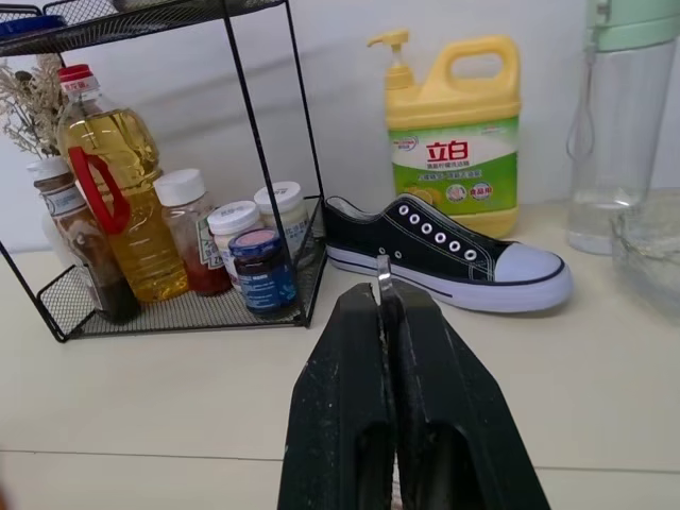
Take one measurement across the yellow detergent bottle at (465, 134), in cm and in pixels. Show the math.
Physical span ≈ 14.0 cm
Endpoints: (388, 134), (517, 134)
Span in the image = 517 − 388 = 129 px
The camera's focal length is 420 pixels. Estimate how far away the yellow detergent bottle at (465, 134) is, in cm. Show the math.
Distance = focal length × physical span / span in the image = 420 × 14.0 / 129 = 45.6 cm
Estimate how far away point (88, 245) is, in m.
0.451
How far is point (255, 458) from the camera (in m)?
0.306
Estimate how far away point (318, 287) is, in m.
0.489
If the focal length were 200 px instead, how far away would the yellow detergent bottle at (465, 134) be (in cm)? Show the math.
Distance = focal length × physical span / span in the image = 200 × 14.0 / 129 = 21.7 cm
